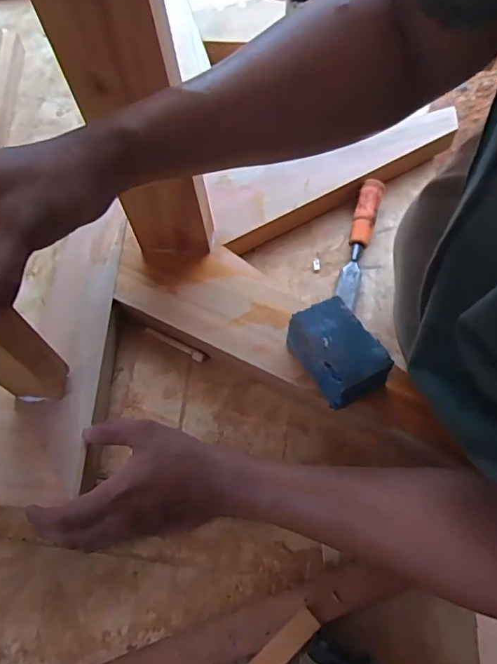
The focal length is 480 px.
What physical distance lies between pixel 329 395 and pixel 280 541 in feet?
0.444

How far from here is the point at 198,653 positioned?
367mm

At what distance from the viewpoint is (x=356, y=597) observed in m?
0.377

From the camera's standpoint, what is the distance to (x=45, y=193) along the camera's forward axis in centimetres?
27.8

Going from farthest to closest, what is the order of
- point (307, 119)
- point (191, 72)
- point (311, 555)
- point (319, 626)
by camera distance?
point (191, 72)
point (311, 555)
point (319, 626)
point (307, 119)

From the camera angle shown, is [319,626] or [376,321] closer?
[319,626]

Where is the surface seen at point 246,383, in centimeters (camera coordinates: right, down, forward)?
(-0.2, 5.2, 48.3)

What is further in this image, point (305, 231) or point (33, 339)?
point (305, 231)

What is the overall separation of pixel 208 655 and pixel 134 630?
67 millimetres

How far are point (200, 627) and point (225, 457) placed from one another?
0.436 ft

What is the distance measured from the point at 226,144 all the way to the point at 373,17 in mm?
120

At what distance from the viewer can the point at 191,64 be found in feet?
2.394

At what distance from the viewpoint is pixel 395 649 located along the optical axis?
359mm

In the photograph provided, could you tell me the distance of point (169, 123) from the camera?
12.07 inches

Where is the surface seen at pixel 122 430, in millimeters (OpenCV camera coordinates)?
(-108, 84, 412)

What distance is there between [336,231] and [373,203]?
0.170 ft

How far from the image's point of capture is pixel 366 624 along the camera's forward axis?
0.368 meters

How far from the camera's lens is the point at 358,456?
446 mm

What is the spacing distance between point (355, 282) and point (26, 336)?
33.3cm

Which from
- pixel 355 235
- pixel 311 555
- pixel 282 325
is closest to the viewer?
pixel 311 555

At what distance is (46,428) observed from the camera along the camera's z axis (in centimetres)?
43.6

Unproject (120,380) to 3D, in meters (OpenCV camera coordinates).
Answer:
(-0.131, 0.050, 0.494)

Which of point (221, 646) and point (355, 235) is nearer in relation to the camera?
point (221, 646)
